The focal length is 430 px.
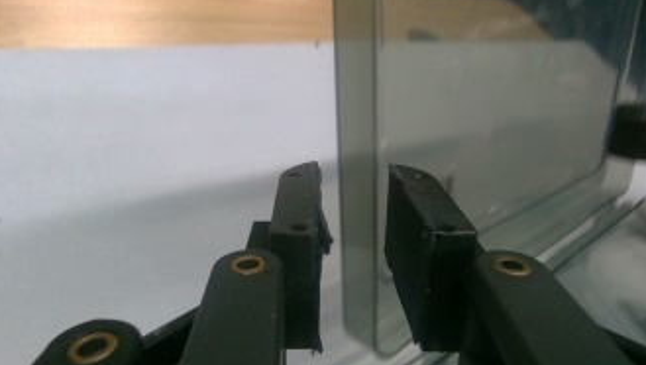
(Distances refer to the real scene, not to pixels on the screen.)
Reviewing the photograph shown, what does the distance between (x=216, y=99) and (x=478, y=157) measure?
114 millimetres

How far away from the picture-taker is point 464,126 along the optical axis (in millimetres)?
164

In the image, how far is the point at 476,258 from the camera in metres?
0.076

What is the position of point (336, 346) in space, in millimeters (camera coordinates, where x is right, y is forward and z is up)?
(5, 144, -56)

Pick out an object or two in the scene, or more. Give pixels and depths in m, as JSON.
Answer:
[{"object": "lid", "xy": [484, 106], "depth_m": 0.168}]

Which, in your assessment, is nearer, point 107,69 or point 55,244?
point 55,244

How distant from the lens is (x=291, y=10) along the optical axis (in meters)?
0.306

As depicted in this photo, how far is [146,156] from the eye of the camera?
15.6 cm

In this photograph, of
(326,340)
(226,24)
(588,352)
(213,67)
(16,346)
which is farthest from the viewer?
(226,24)

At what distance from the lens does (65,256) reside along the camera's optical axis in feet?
0.406

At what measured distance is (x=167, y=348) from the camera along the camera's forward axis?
0.065 metres

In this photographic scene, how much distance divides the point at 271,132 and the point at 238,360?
0.485 feet

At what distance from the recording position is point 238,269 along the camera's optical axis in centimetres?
7.1

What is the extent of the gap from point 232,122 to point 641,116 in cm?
20.1

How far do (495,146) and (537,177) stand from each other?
3.7 cm

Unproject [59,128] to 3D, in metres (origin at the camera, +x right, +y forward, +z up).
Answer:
(-0.093, 0.147, 0.019)

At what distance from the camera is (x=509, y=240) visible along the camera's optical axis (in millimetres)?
196

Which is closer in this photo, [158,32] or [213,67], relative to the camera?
[213,67]
